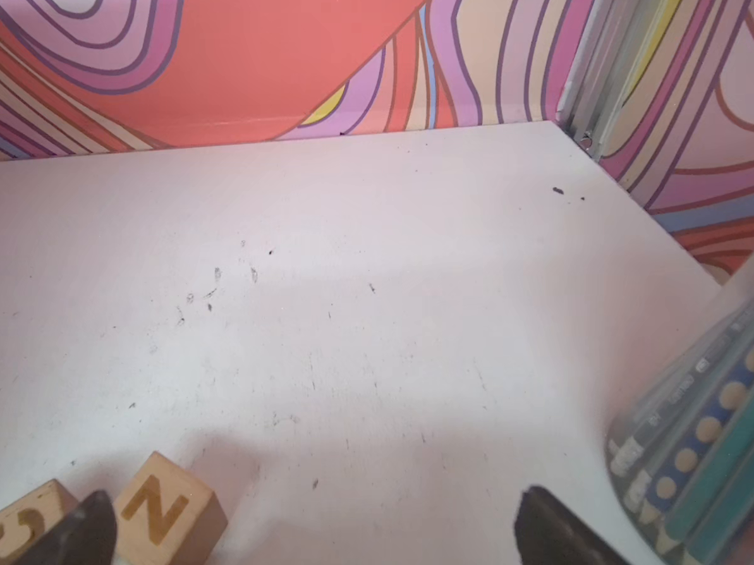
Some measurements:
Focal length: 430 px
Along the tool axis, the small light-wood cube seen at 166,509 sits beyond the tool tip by 3.5 cm.
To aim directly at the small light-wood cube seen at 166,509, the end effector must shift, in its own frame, down.
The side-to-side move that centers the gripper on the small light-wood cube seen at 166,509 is 5.6 cm to the left.
